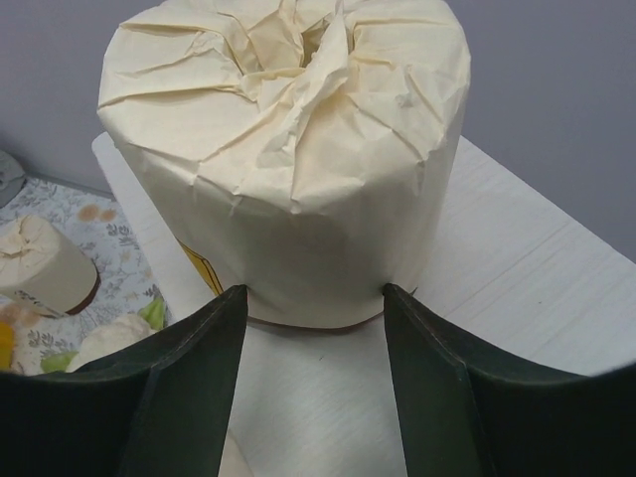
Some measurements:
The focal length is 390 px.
Of the surface at <306, 340> and the surface at <330, 103>, the one farther from the camera is the surface at <306, 340>.
Of the surface at <439, 129> and the surface at <89, 265>, the one with the larger depth is the surface at <89, 265>.
The range from the camera to the surface at <138, 74> is 4.3 in.
distance from the surface at <306, 340> to the surface at <230, 20> is roughly 5.1 in
The distance between the camera and the surface at <230, 20> comes out to 4.8 in.
The z-distance from the camera to the surface at <298, 187> is 3.7 in.
